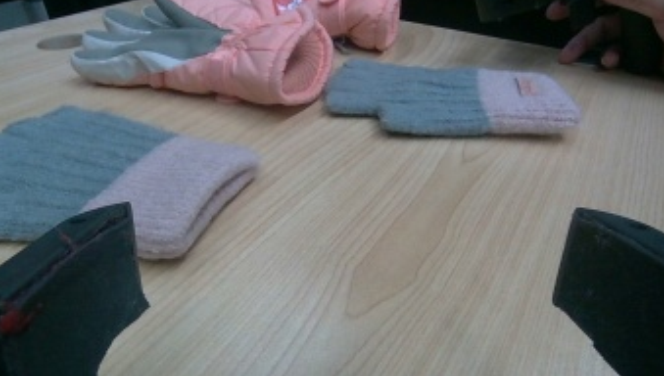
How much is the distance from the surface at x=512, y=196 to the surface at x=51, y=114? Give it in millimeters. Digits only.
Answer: 273
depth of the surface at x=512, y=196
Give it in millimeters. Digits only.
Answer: 221
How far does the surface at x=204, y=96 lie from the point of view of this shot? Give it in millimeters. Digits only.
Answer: 305
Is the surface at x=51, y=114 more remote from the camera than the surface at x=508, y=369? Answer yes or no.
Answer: yes
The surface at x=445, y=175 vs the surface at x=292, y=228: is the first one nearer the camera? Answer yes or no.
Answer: no
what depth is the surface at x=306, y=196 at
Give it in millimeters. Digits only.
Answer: 214
